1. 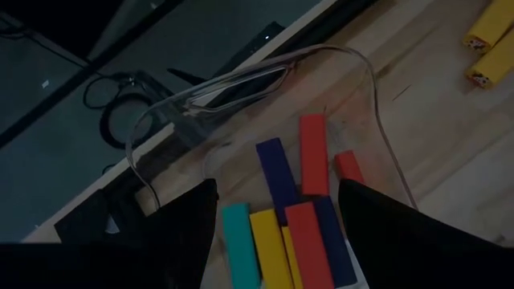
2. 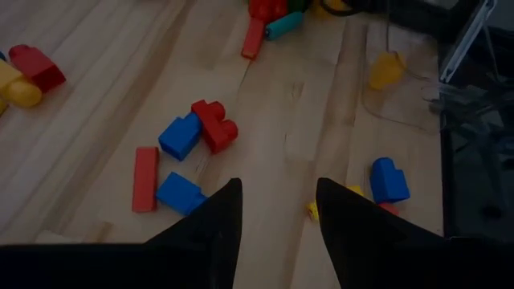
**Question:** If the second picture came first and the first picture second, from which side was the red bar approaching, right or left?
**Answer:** left

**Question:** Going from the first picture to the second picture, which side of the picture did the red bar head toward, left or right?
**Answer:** left

